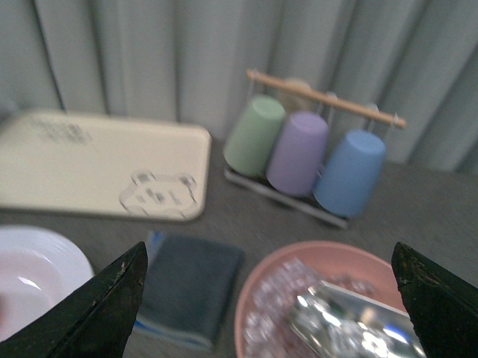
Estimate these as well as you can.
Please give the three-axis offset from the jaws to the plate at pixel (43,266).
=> 24.6 centimetres to the left / 19.8 centimetres down / 18.2 centimetres forward
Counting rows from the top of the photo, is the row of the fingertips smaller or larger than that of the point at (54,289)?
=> Smaller
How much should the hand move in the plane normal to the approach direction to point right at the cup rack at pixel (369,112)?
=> 18.7 centimetres to the right / 6.2 centimetres down
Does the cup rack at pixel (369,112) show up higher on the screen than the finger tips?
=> Yes
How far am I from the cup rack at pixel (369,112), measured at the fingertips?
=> Approx. 41.4 centimetres
